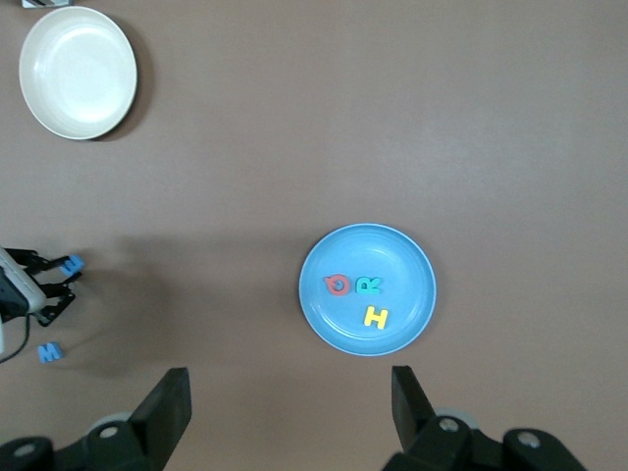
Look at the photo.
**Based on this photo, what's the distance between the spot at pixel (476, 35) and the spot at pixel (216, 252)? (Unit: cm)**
Looks like 49.3 cm.

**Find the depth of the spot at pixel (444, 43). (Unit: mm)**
That's 526 mm.

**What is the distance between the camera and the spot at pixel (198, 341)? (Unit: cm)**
Close to 62.6 cm.

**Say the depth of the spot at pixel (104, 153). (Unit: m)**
Maybe 0.616 m.

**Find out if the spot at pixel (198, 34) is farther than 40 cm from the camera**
Yes.

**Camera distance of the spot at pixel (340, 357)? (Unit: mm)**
Roughly 593 mm.

